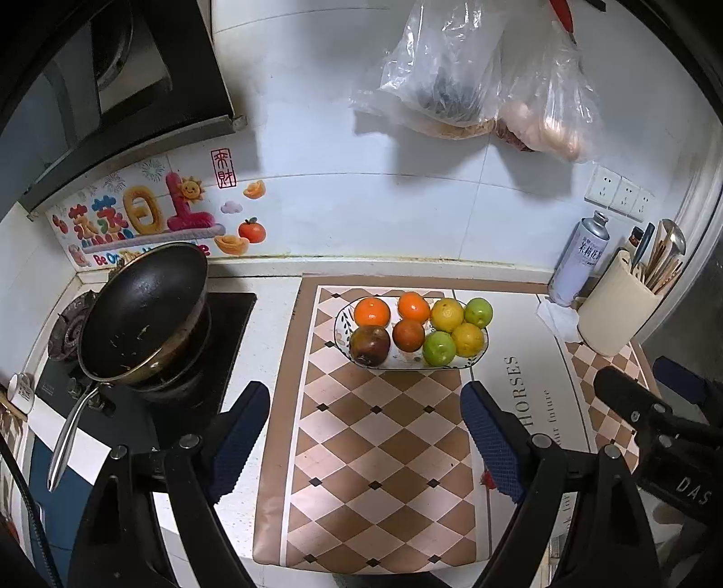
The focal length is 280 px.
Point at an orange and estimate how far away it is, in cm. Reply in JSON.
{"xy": [373, 311], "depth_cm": 47.2}
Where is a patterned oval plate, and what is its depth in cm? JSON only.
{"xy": [397, 360], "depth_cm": 46.2}
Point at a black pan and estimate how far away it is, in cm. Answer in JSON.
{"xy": [141, 319], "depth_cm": 43.3}
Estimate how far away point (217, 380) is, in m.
0.43
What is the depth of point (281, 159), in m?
0.42
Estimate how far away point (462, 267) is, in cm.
58.8
